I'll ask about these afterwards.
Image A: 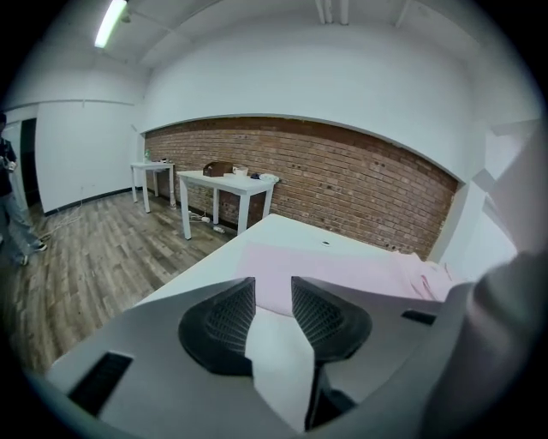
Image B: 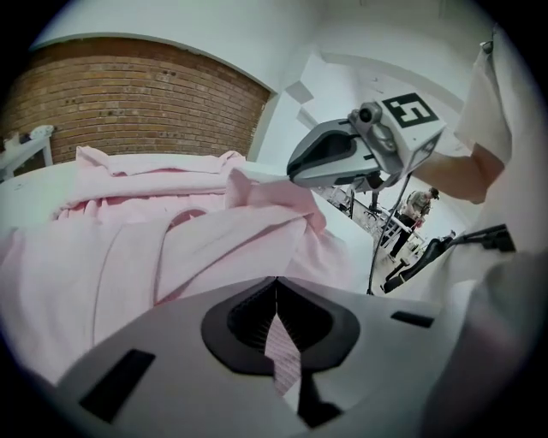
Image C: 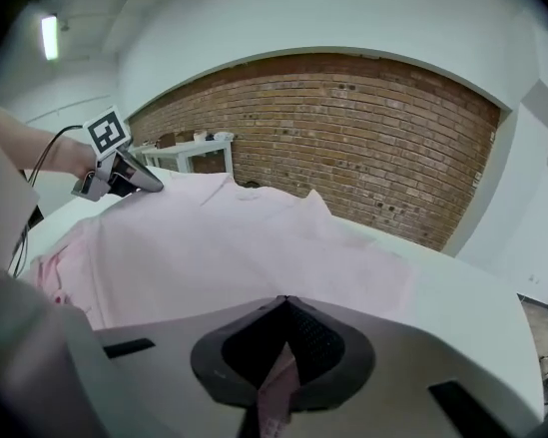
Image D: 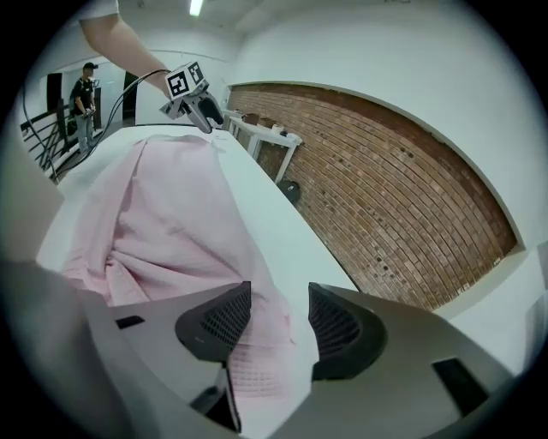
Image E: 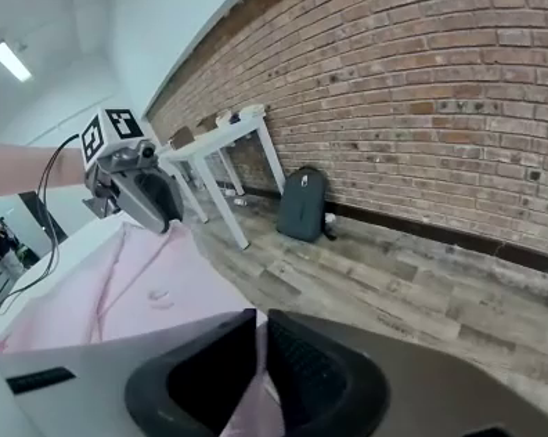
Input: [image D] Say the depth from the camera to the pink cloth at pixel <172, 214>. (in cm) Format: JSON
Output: {"estimate_cm": 15.6}
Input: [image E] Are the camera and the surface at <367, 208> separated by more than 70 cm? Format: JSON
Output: {"estimate": true}
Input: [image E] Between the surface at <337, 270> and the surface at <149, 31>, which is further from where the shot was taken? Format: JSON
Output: {"estimate": "surface at <149, 31>"}
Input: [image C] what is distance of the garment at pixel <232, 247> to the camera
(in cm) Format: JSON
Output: {"estimate_cm": 15.7}
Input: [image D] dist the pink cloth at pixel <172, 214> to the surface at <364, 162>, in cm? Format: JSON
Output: {"estimate_cm": 123.0}
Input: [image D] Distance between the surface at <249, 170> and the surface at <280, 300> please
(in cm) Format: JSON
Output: {"estimate_cm": 33.9}
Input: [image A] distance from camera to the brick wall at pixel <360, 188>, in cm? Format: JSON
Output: {"estimate_cm": 110.0}
